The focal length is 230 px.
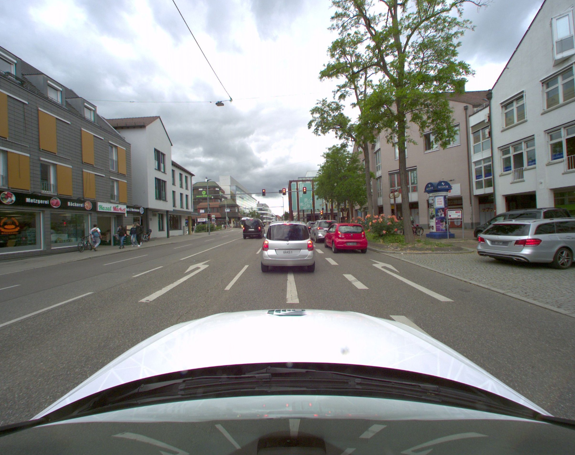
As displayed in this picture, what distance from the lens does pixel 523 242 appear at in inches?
283

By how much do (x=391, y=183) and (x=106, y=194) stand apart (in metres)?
29.5

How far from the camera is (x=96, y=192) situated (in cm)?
1666

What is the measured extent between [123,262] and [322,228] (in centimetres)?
1149

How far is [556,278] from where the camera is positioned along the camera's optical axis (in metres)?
5.99

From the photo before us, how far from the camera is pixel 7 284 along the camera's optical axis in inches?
259

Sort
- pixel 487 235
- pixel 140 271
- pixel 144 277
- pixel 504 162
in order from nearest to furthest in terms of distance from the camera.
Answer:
pixel 144 277, pixel 140 271, pixel 487 235, pixel 504 162

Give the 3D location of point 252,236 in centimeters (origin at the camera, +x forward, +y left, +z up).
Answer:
(2148, 331, -85)

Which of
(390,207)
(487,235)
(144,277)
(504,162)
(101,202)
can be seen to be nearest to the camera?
(144,277)

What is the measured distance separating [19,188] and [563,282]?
2154 centimetres

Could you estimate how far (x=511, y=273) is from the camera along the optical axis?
660 cm

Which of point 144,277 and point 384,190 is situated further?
point 384,190

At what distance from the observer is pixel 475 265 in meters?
7.73

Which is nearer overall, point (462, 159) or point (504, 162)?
point (504, 162)

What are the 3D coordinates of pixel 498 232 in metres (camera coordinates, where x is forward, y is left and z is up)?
(7.98, -7.08, -0.15)

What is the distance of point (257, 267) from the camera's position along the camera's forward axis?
7.75 metres

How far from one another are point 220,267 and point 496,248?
30.2ft

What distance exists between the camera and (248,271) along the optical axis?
7417 mm

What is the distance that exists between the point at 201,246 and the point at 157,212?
660 inches

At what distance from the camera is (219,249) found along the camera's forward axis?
1334 centimetres

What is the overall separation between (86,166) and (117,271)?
12992 mm

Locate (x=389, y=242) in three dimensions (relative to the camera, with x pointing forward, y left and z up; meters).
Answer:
(14.04, -6.06, -0.87)
